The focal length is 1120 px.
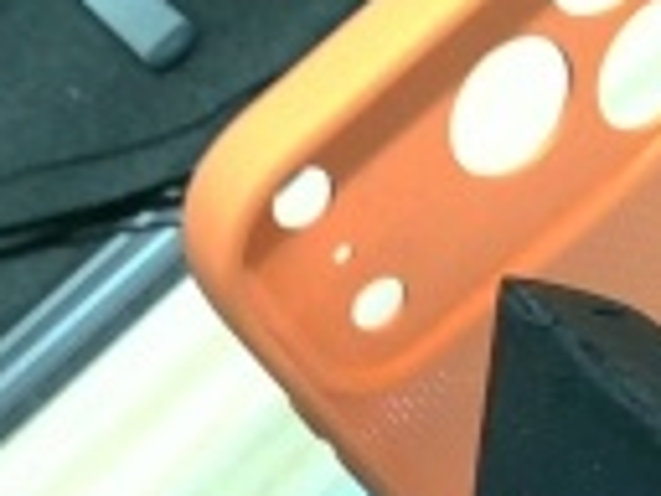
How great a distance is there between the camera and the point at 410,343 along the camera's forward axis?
145 millimetres

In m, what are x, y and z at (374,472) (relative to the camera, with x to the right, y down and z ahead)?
(0.005, 0.028, 0.142)

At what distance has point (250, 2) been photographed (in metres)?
1.33

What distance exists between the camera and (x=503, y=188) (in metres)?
0.14

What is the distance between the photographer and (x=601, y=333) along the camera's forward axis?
3.81 inches

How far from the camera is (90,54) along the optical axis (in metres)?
1.39

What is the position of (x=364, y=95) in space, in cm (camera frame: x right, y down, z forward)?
(0.3, -1.4, 11.2)

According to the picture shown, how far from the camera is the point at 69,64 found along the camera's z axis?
4.584ft

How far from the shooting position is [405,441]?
0.15 m

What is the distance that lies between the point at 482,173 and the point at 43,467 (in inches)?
8.46

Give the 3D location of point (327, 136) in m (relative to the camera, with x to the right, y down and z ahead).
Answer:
(-0.001, -0.011, 0.114)

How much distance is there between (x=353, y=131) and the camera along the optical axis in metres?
0.12

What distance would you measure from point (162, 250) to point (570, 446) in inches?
43.62

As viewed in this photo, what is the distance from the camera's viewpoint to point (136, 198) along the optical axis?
1237 millimetres
